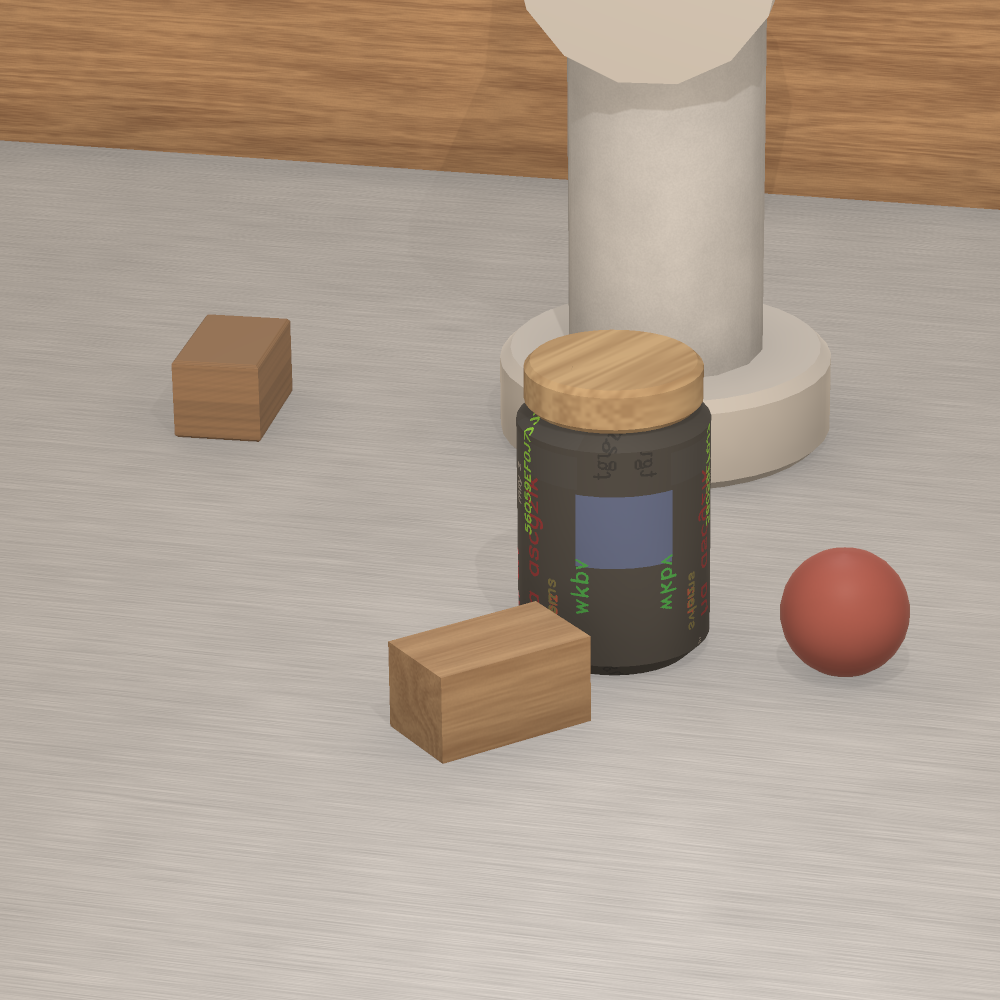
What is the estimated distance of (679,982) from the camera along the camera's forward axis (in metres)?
1.181

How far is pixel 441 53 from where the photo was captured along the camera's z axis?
1.831 m

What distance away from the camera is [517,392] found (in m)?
1.530

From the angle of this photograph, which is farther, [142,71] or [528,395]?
[142,71]

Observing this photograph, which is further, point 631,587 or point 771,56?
point 771,56

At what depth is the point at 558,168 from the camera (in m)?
1.839

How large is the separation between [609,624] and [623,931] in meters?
0.169

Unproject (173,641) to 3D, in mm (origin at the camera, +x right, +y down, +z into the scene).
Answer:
(-111, 48, 1397)

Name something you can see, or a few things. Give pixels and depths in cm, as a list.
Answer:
- block [489, 681]: 130.9 cm

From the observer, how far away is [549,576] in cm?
135.7

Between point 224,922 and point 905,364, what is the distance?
1.664ft

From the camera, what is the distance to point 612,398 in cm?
132.6

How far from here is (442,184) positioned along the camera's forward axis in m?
1.836

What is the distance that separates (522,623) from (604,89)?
0.791ft

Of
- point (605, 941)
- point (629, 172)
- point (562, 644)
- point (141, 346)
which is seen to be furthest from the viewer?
point (141, 346)

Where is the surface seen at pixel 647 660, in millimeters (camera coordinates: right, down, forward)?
(49, 53, 1362)

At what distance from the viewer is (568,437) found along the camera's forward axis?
133.6cm

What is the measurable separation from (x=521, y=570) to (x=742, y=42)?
0.698ft
